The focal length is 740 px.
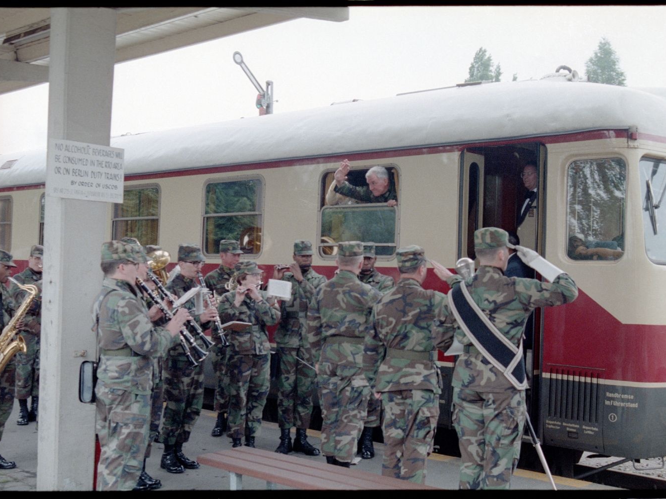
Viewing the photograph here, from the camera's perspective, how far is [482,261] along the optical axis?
5254mm

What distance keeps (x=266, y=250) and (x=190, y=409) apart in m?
2.09

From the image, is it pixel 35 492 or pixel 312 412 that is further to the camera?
pixel 312 412

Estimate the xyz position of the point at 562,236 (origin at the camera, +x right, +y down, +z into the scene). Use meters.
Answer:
(1.91, -0.11, 6.13)

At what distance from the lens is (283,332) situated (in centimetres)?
760

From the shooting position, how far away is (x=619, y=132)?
5.97 meters

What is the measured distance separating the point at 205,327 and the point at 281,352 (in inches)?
35.4

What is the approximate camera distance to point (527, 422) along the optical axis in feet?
18.1

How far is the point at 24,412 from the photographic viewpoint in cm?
868

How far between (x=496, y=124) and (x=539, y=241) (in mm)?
1115

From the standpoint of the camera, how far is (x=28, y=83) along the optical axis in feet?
28.5

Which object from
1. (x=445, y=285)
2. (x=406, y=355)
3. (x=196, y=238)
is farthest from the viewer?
(x=196, y=238)

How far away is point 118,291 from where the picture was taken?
203 inches

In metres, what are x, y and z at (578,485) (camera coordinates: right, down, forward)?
(2.06, 1.99, 6.22)

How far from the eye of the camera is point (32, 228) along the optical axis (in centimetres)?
1130

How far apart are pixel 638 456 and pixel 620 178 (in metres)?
2.18

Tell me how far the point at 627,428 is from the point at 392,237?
266cm

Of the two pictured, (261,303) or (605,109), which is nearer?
(605,109)

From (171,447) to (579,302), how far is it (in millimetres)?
3731

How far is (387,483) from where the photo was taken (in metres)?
4.78

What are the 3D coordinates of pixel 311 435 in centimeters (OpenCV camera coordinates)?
(-24, 205, 816)

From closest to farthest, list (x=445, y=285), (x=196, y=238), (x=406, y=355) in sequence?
1. (x=406, y=355)
2. (x=445, y=285)
3. (x=196, y=238)

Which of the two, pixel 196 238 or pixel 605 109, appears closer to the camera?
pixel 605 109
